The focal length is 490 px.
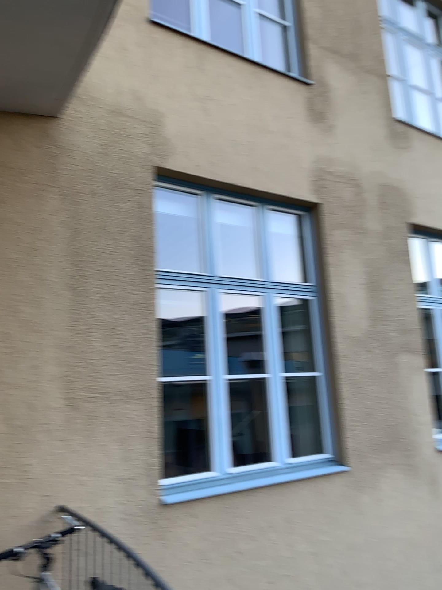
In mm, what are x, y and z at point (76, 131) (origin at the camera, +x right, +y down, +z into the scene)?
(-1040, -1134, 3539)

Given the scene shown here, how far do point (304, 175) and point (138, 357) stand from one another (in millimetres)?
2472

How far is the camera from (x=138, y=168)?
3768 millimetres

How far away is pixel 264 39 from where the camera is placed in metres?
4.80

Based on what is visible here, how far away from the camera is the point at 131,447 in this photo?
3.30m

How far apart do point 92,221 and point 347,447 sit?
293cm

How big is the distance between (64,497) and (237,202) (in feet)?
8.91

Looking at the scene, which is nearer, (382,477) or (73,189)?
(73,189)

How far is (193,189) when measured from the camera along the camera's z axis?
161 inches

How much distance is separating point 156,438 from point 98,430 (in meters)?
0.42

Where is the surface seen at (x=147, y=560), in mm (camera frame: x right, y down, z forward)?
(-479, 1786, 3230)

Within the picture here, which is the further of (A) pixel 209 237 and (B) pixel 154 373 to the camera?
(A) pixel 209 237

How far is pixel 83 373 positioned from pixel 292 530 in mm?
2082

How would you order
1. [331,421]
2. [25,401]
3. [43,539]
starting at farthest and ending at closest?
[331,421] → [25,401] → [43,539]

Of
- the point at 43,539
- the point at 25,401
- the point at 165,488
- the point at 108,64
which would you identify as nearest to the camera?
the point at 43,539

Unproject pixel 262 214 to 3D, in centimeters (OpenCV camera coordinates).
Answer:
(39, -69, 455)

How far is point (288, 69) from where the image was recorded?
4.86 metres

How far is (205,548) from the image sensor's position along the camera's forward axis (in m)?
3.43

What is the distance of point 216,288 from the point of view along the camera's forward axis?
411 cm

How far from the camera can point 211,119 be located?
4258 millimetres

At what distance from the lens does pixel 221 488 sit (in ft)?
11.9

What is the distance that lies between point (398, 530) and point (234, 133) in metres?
3.87

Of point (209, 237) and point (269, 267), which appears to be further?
point (269, 267)
